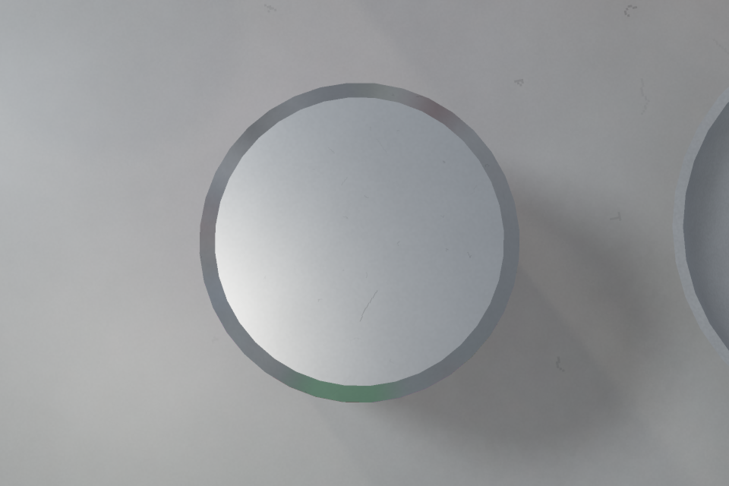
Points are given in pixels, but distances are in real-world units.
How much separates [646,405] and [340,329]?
0.475 feet

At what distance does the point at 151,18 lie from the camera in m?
0.45

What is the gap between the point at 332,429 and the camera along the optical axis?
1.441 feet

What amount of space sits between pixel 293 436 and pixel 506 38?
137 mm

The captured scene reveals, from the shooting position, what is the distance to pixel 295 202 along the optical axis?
332 mm

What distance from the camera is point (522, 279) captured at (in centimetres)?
44.2

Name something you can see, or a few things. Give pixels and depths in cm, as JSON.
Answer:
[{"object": "can", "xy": [359, 242], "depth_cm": 33.2}]

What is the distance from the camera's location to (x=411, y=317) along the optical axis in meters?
0.33

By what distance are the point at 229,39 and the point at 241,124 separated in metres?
0.03

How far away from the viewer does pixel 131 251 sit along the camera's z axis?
44.2cm

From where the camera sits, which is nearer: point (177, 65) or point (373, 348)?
point (373, 348)

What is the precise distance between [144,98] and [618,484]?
185 mm

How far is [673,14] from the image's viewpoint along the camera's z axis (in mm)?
446

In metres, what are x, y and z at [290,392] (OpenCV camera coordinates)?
(-0.022, 0.045, 0.440)

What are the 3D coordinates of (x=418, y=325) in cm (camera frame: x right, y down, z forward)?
(1.2, 1.9, 33.1)

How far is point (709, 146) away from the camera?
41.9 cm

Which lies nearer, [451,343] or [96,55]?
[451,343]
